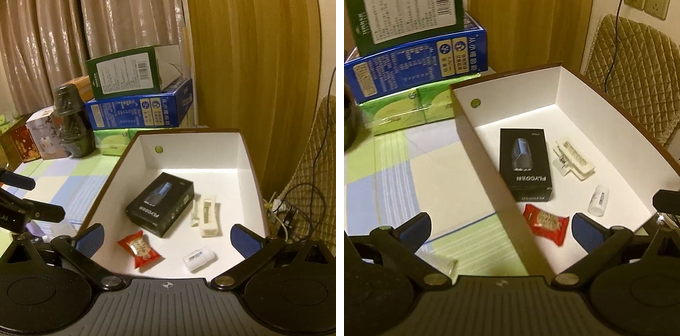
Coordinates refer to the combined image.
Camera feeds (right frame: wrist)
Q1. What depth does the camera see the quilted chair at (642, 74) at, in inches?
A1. About 23.7 in.

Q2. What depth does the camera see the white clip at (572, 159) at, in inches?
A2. About 15.2 in.

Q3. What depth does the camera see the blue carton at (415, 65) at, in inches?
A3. About 14.3 in.

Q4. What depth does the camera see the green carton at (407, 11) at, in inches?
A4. About 11.0 in.

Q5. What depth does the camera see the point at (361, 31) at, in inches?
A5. About 10.6 in.

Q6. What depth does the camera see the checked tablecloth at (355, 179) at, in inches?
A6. About 14.6 in.

